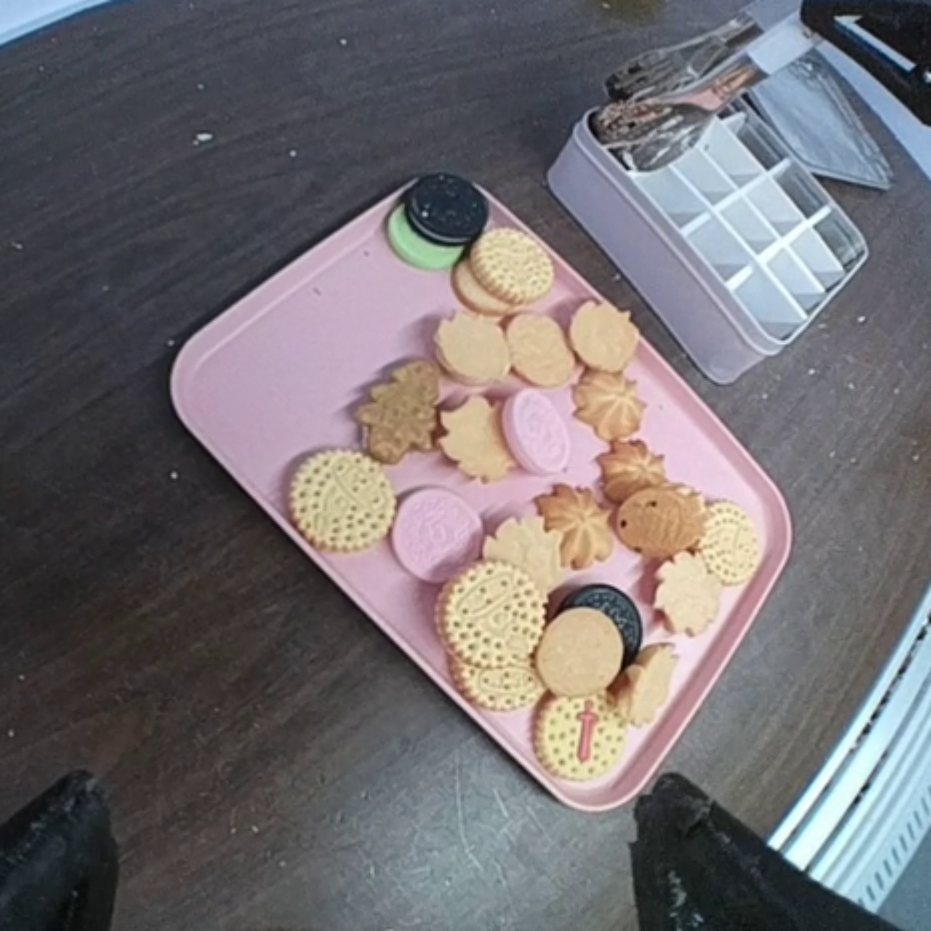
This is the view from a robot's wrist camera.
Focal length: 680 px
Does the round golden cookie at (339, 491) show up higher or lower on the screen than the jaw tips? higher
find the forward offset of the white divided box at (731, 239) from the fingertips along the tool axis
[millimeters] about 312 mm
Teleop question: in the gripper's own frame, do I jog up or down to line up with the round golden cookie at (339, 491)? down
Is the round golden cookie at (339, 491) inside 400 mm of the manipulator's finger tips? yes
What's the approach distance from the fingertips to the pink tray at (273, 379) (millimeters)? about 248 mm
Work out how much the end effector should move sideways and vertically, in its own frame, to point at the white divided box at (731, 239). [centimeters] right 21.3 cm / up 7.0 cm
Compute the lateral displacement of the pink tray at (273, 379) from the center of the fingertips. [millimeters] left 49 mm
